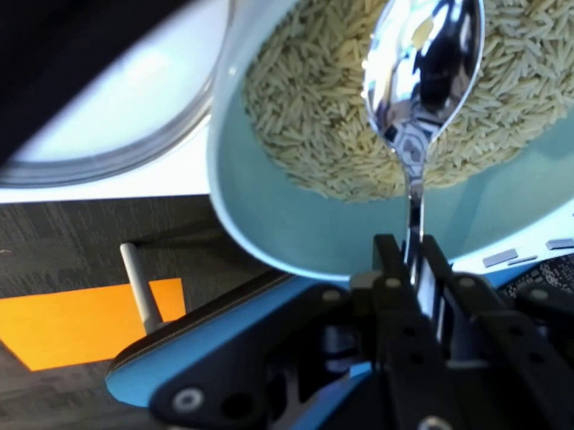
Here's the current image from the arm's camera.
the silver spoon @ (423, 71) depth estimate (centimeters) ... 14.2
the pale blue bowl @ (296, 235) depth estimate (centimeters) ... 17.0
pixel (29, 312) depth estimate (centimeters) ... 140.2
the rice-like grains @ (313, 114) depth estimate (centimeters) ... 16.2
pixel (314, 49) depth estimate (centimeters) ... 14.4
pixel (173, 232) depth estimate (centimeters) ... 125.1
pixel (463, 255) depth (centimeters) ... 19.1
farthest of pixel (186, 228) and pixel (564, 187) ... pixel (186, 228)
